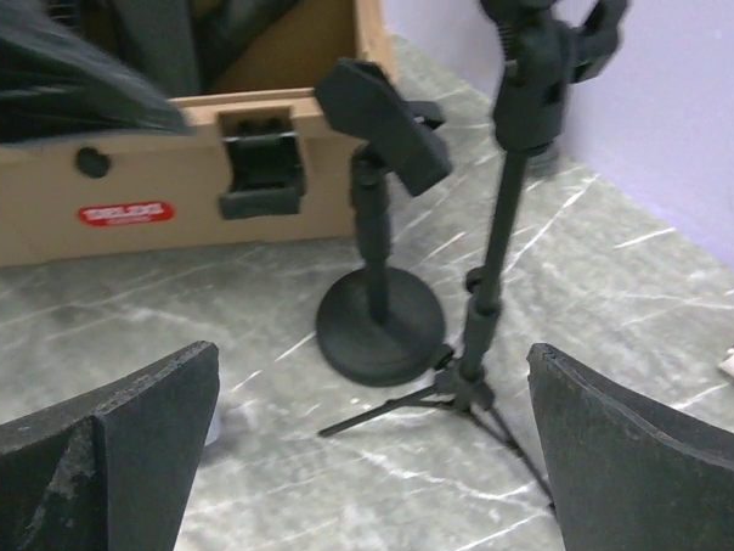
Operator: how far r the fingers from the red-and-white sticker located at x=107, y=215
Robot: 37.7 centimetres
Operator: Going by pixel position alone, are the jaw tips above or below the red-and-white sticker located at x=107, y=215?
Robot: below
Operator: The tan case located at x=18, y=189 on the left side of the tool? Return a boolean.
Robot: true
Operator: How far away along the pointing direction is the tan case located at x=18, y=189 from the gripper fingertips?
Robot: 23.1 centimetres
